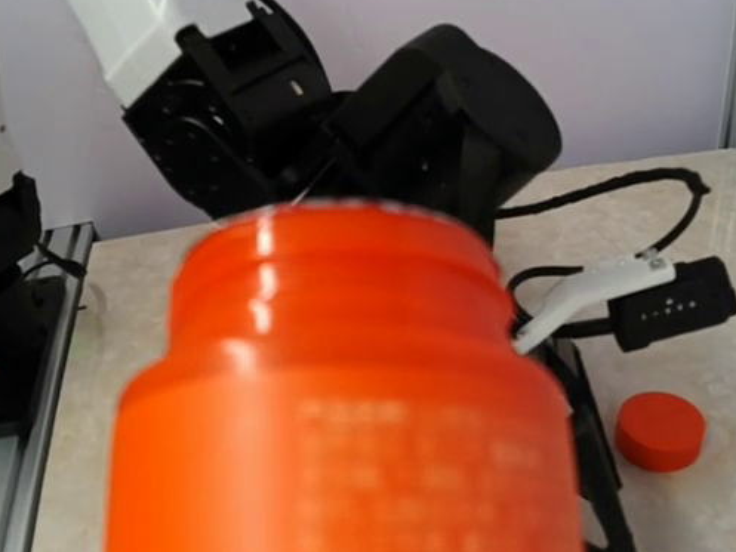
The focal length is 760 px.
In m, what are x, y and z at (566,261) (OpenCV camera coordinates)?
(0.163, -0.012, 0.614)

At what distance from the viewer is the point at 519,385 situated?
2.67 inches

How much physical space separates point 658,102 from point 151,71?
2.226 feet

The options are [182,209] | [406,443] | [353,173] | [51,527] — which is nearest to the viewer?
[406,443]

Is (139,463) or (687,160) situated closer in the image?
(139,463)

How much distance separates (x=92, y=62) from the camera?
0.671m

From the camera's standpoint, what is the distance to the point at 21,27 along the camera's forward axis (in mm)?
641

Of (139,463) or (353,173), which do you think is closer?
(139,463)

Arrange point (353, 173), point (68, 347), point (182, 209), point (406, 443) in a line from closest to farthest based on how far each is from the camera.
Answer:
point (406, 443) < point (353, 173) < point (68, 347) < point (182, 209)

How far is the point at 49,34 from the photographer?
0.650 metres

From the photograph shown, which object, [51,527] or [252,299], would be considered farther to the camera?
[51,527]

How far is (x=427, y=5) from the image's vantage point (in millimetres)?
709

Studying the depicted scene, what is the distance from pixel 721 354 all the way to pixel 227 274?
499mm

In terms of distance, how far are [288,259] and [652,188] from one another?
2.360 ft

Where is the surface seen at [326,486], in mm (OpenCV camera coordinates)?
(-3, 16, 56)

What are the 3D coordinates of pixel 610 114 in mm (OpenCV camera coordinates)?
(269, -179, 812)

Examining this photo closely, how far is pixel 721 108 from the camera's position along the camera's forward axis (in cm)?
84.2

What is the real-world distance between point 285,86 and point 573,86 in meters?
0.555

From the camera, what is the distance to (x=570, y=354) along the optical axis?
350 mm

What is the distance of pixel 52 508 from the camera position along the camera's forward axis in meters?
0.411

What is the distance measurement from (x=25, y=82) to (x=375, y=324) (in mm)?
709

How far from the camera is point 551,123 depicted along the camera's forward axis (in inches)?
11.22

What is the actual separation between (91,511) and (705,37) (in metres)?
0.773
